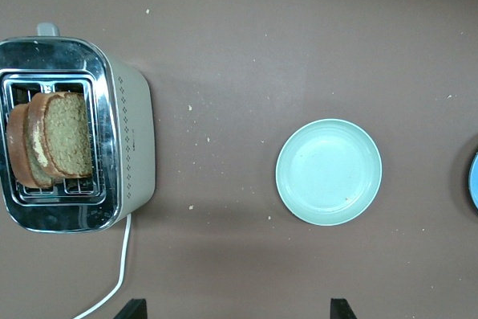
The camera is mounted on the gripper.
The side offset from the fingertips to the toaster at (128, 136) works out to 17.3 cm to the left.
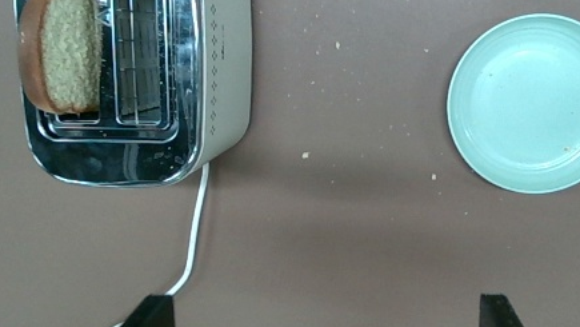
The side offset from the fingertips to the slice at (60, 48) works out to 22.0 cm to the left.
